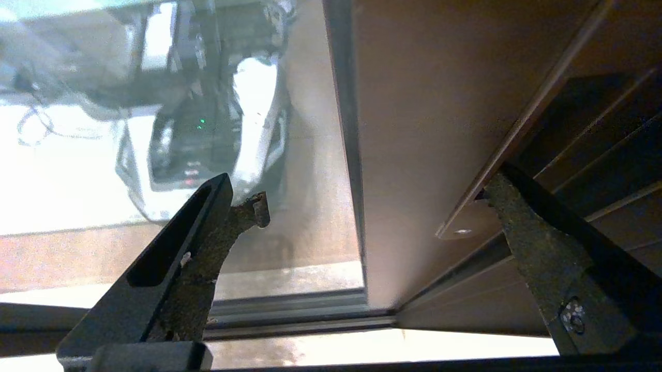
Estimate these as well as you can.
Looking through the camera, the spot at [220, 339] is about one hundred nine centimetres away.
In the real scene, the spot at [220, 339] and the spot at [384, 345] are separated by fifty-three centimetres, point to point.
The distance from the camera to the spot at [384, 345] is one hundred three centimetres.
